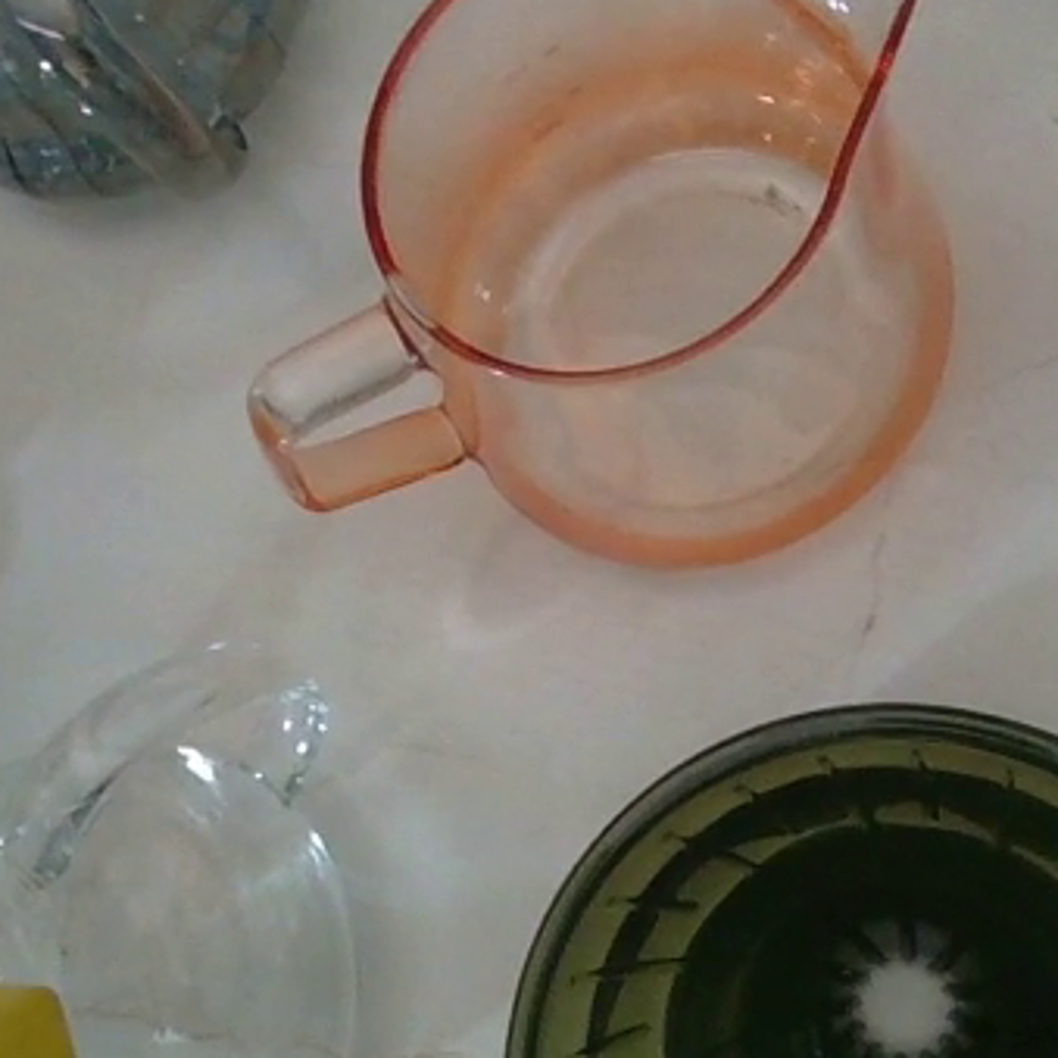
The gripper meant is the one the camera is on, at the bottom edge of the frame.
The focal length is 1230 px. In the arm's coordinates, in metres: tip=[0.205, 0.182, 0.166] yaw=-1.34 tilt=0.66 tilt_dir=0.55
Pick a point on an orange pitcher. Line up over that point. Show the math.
Orange pitcher: pixel (653, 226)
Spot straight below the gripper: (772, 922)
Gap right in the image ≈ -0.028 m
Gap up in the image ≈ 0.144 m
Image right, in the arm's axes = (cos(yaw), sin(yaw)) = (cos(-1.34), sin(-1.34)) = (0.229, -0.973)
Image up, in the arm's axes = (-sin(yaw), cos(yaw)) = (0.973, 0.229)
Move = gap right · image right + gap up · image up = -0.028 · (0.229, -0.973) + 0.144 · (0.973, 0.229) = (0.134, 0.060) m
Goal = tip + move = (0.205, 0.182) + (0.134, 0.060) = (0.339, 0.242) m
Length of the move = √(0.134² + 0.060²) = 0.147 m
Lined up already (within 0.02 m)? 0.147 ≥ 0.02, so no
